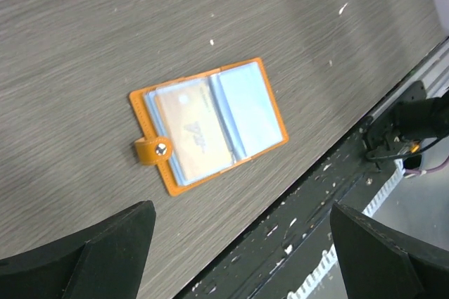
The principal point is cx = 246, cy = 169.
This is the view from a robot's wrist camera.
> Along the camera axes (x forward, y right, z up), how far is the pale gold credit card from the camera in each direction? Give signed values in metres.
(0.293, -0.059, 0.063)
